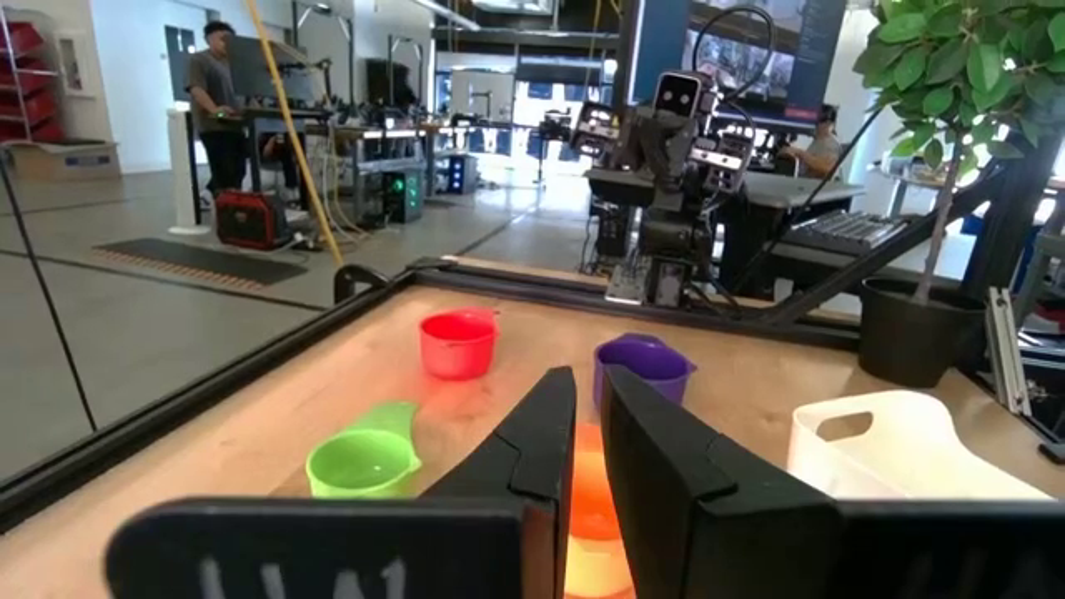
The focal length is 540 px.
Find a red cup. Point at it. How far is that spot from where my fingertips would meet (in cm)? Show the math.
Where the fingertips would meet: pixel (587, 399), depth ≈ 11.0 cm
Red cup: pixel (458, 343), depth ≈ 50.9 cm
Forward = object depth - fingertip depth = 50.9 - 11.0 = 39.9 cm
Right of the fingertips ≈ -8.4 cm
Down from the fingertips ≈ 1.7 cm
Distance = sqrt(forward^2 + right^2 + down^2) = sqrt(39.9^2 + (-8.4)^2 + 1.7^2) = 40.8 cm
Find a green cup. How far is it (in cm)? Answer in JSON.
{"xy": [365, 461], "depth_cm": 37.1}
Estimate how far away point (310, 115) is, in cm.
402.4
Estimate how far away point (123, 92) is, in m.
5.04
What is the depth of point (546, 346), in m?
0.62
